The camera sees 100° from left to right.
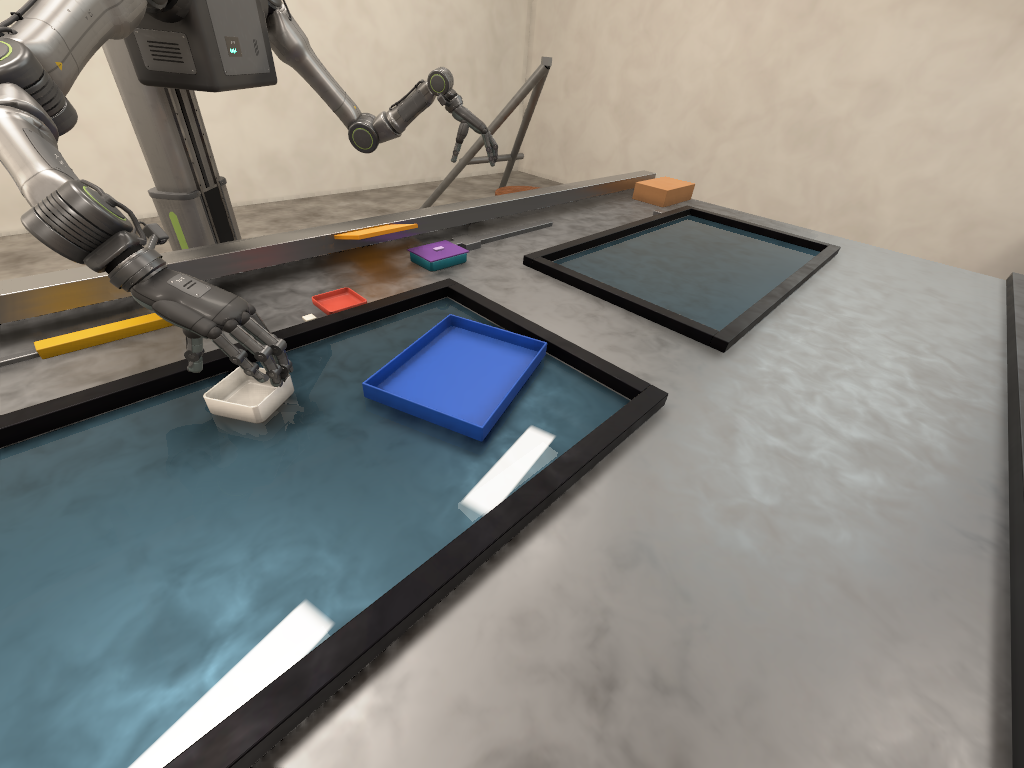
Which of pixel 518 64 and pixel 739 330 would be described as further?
pixel 518 64

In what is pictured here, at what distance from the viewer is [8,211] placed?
10.100ft

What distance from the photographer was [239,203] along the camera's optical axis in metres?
4.067

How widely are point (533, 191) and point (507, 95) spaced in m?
5.061

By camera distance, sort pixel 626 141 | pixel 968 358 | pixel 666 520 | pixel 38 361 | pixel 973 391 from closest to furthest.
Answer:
pixel 666 520, pixel 38 361, pixel 973 391, pixel 968 358, pixel 626 141

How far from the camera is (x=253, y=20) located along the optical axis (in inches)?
45.59

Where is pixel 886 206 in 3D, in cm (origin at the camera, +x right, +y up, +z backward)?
(328.8, 155.8, -379.7)

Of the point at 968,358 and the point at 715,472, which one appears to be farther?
the point at 968,358

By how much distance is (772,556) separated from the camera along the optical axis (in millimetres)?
545

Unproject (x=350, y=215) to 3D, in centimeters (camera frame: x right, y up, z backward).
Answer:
(-154.2, 160.9, -412.9)

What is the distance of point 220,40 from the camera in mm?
1028

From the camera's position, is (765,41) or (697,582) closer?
(697,582)

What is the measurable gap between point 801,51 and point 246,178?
5.105m

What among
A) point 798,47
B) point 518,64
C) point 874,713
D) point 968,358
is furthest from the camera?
point 518,64

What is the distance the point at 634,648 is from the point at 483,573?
176 millimetres

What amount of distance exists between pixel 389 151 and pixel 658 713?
5555 millimetres

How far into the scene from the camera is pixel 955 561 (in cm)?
56.2

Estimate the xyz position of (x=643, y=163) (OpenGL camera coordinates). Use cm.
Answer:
(155.2, 260.3, -510.6)

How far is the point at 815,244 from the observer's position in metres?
1.584

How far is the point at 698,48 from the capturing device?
429.8 cm

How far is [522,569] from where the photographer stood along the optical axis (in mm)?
504

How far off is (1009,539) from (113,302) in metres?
1.593

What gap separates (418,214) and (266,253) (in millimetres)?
450
